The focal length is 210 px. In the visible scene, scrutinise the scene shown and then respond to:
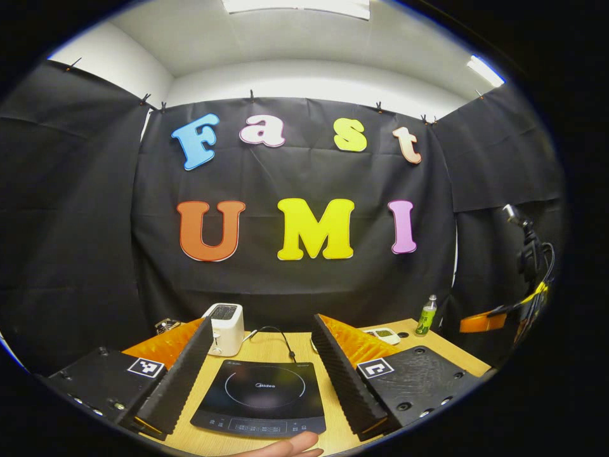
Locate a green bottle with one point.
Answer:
[425,315]

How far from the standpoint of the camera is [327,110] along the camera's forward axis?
3.414 ft

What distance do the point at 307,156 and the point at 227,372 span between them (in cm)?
109.9

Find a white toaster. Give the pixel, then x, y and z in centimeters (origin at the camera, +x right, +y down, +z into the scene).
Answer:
(226, 327), at (-23.5, 35.8, 53.6)

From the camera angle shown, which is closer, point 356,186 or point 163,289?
point 163,289

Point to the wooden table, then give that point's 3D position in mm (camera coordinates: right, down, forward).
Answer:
(270,348), at (-105, 507, 628)

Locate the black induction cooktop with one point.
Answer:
(261, 397)

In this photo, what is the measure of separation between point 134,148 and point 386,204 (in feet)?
4.61

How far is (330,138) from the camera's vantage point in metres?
1.03

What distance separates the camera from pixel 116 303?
0.56m

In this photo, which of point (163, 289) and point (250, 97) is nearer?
point (163, 289)

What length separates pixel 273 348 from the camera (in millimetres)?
630

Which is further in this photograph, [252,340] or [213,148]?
[213,148]

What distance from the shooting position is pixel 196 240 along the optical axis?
84.2cm

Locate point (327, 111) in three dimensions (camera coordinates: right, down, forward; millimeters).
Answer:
(175, -800, 1040)

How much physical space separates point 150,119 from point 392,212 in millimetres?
1558

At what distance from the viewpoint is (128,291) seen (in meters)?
0.65

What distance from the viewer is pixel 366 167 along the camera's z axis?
41.45 inches

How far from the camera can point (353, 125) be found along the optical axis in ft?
3.49

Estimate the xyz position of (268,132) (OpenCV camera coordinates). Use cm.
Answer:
(-17.1, -58.5, 96.8)

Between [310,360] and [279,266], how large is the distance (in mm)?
498
